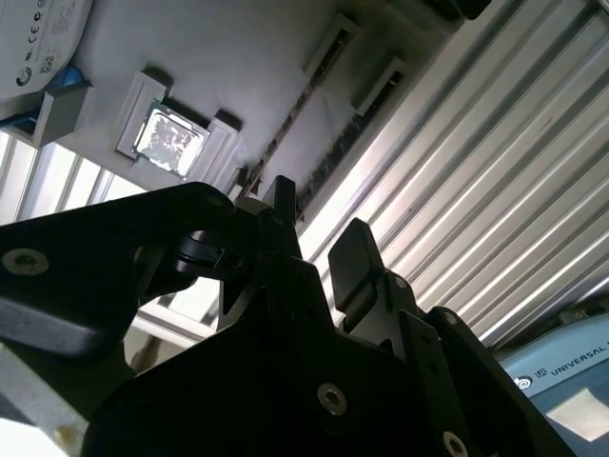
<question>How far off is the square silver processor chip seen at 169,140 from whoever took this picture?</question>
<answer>Roughly 23 centimetres.</answer>
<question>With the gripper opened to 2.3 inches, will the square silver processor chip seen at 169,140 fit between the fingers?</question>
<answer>Yes.</answer>
